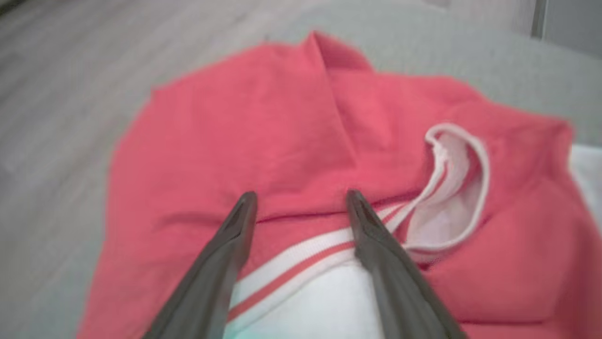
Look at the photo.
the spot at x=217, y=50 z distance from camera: 33 in
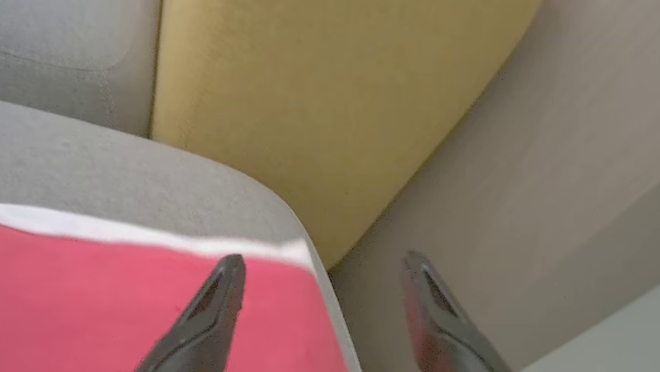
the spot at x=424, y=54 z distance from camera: 16 in
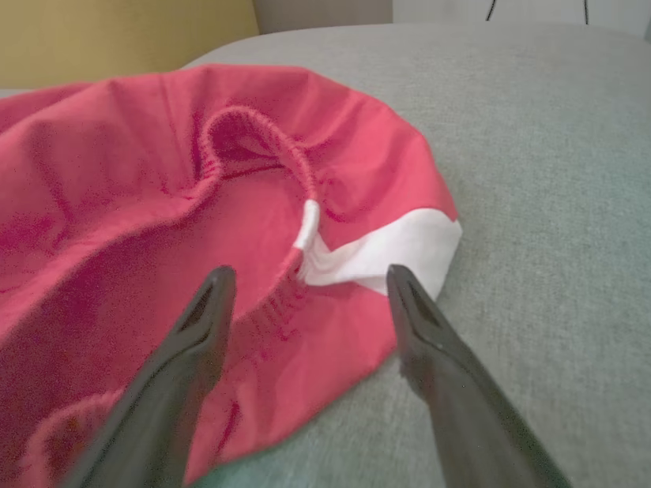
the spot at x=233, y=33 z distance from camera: 25 in
